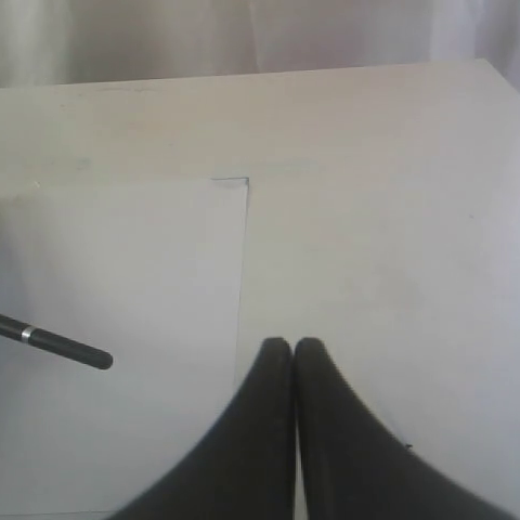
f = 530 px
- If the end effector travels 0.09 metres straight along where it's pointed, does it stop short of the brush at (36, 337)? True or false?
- true
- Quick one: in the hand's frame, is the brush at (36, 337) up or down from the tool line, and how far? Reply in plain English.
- Move the gripper 0.070 metres down.
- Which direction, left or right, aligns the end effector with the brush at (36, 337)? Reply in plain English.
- It's left for the brush at (36, 337).
